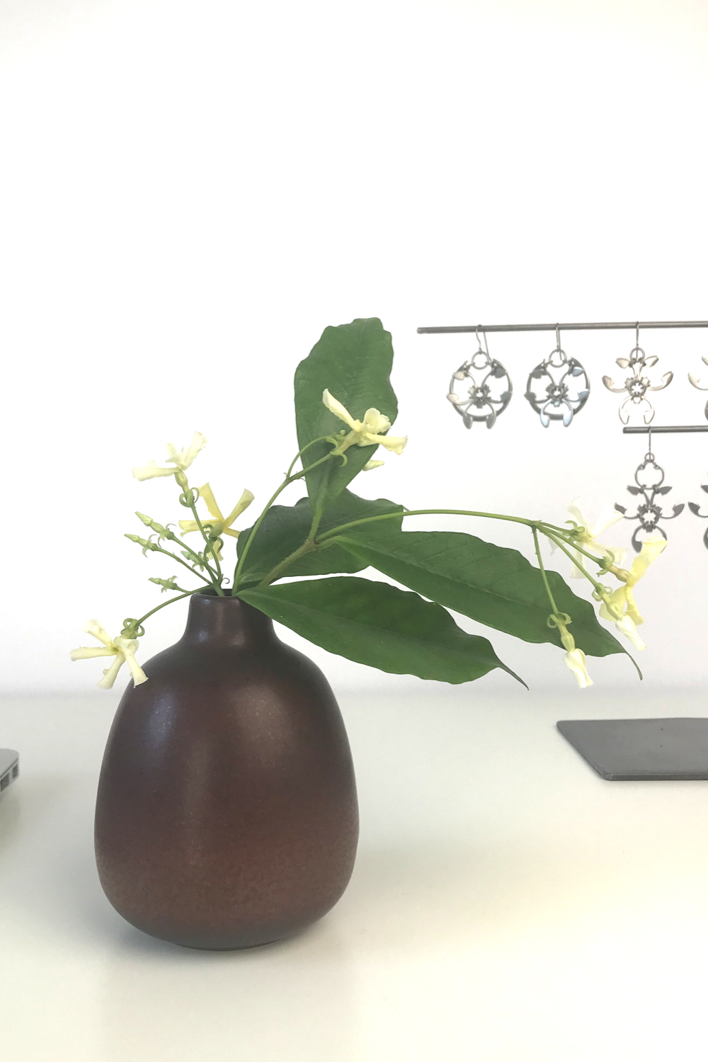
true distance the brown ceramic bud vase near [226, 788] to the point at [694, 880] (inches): 6.8
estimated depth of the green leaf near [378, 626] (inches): 16.3
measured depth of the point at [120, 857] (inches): 16.2
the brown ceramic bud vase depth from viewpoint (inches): 15.9
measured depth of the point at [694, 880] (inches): 18.7
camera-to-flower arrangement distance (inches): 16.3
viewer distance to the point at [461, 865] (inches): 19.3
